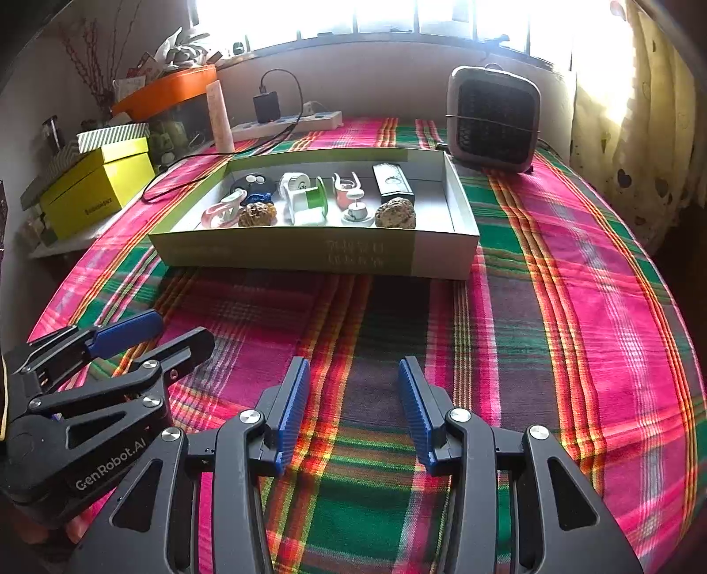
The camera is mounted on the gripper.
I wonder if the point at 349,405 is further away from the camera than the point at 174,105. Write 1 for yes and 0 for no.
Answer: 0
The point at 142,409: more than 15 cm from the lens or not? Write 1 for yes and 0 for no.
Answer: 0
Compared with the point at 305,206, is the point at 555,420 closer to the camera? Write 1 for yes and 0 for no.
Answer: 1
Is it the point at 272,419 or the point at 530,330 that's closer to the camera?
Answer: point at 272,419
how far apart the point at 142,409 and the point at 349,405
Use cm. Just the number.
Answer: 8.7
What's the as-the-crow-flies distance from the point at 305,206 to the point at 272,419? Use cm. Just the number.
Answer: 16.8
